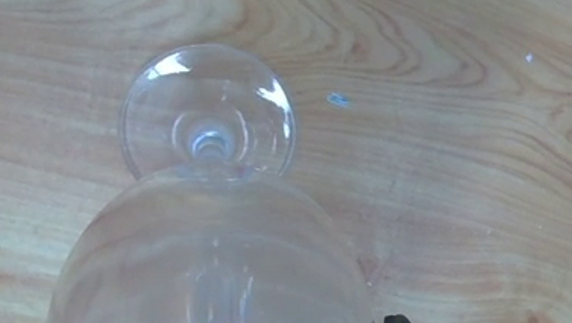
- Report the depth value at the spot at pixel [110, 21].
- 253 mm
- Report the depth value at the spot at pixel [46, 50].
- 254 mm
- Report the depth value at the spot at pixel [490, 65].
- 271 mm
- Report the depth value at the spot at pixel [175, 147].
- 265 mm
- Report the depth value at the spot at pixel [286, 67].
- 263 mm
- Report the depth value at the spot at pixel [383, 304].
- 292 mm
